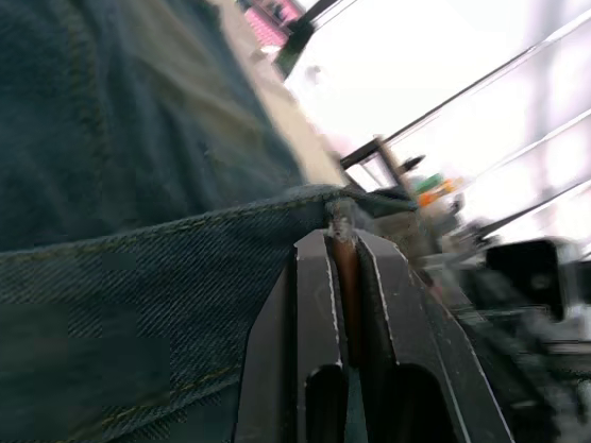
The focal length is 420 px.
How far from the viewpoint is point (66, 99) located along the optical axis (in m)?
0.144

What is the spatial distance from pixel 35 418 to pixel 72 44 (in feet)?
0.448

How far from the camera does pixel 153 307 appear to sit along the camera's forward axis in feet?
0.339

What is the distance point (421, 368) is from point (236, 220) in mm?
74

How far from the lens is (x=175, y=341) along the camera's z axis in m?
0.102

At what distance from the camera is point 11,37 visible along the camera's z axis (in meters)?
0.135

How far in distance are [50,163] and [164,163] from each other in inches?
2.28

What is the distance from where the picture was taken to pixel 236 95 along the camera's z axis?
0.343m

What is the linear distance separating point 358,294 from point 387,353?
0.058ft

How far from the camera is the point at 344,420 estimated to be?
6.4 cm

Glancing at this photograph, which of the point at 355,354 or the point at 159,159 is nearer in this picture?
the point at 355,354

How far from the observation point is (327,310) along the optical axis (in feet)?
0.219

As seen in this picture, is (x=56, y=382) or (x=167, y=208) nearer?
(x=56, y=382)

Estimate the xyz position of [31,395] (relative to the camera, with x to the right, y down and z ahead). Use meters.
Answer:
(-0.051, 0.033, 0.081)

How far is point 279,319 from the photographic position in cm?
6.9

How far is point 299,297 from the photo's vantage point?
0.226 feet

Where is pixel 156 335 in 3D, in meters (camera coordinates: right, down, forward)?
(-0.033, 0.027, 0.100)

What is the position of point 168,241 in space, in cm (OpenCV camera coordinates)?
(-3.4, 0.5, 11.2)

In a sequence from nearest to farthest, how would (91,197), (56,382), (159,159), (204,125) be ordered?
(56,382) → (91,197) → (159,159) → (204,125)

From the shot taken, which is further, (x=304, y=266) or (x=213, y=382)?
(x=213, y=382)

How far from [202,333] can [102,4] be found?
0.168m

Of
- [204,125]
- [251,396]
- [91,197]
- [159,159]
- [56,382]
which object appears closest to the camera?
[251,396]

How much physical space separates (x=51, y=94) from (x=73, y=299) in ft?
0.265
